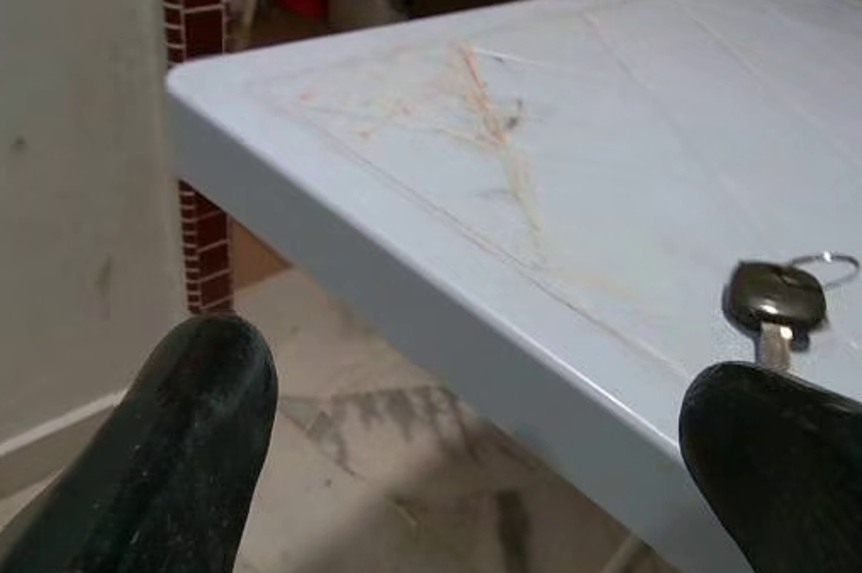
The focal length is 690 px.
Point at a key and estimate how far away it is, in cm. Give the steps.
Pixel: (772, 302)
Opposite edges: (731, 279), (806, 334)
Size in the image = √((806 − 731)² + (334 − 279)²) = 93 px
True size ≈ 3.3 cm
Distance = focal length × true size / size in the image = 690 × 3.3 / 93 = 24.5 cm
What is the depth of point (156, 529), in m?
0.06
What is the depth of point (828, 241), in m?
0.32
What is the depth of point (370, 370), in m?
1.16
